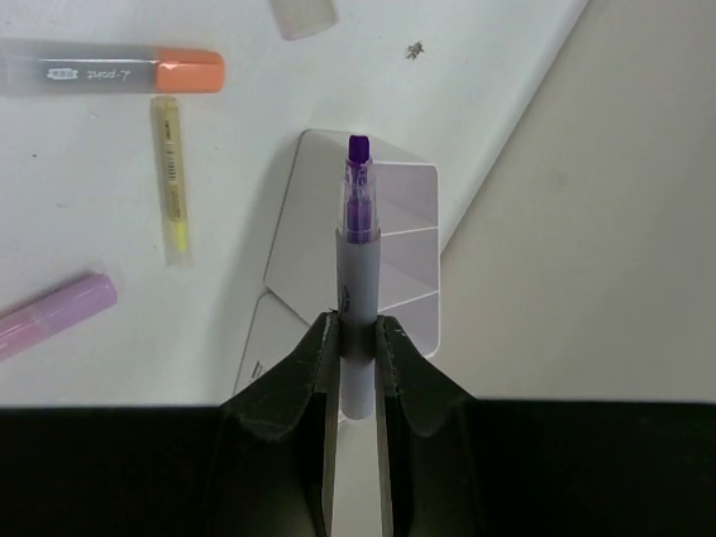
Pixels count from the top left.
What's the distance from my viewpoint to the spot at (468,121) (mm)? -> around 547 millimeters
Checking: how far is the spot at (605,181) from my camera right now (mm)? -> around 571 millimeters
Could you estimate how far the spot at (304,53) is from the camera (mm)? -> around 340 millimeters
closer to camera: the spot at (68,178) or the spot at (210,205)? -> the spot at (68,178)
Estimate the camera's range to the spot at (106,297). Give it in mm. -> around 306 millimeters
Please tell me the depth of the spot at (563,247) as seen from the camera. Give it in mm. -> around 586 millimeters
